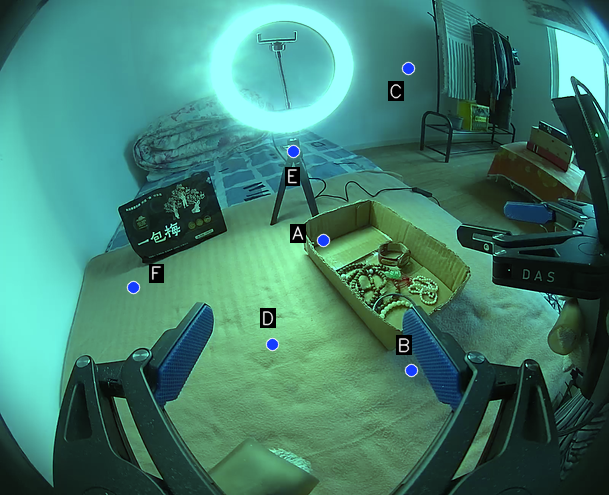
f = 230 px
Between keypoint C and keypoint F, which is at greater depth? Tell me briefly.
Keypoint C sits farther back.
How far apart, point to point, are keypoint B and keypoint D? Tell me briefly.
About 7.7in apart.
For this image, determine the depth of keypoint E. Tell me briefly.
Keypoint E sits about 17.8in away.
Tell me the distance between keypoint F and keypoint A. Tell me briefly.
Straight line: 17.3in.
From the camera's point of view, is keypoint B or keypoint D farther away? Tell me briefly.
Keypoint D.
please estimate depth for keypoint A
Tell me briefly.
Around 18.1in.
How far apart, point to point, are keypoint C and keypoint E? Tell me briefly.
I get 77.2in.
